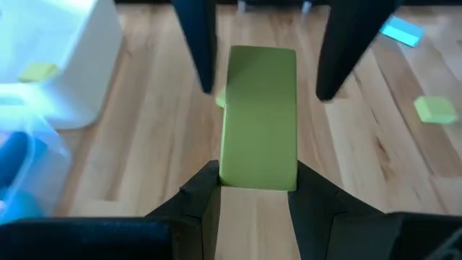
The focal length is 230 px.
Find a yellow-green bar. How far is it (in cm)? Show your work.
Position in the image: (258, 141)
Endpoints: (257, 188), (265, 47)
Size in the image = √((265 - 257)² + (188 - 47)²) = 141 px
Actual size ≈ 5.8 cm
Distance = focal length · actual size / size in the image = 230 · 5.8 / 141 = 9.5 cm
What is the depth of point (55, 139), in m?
0.222
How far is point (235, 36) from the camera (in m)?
0.349
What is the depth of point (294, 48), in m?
0.336
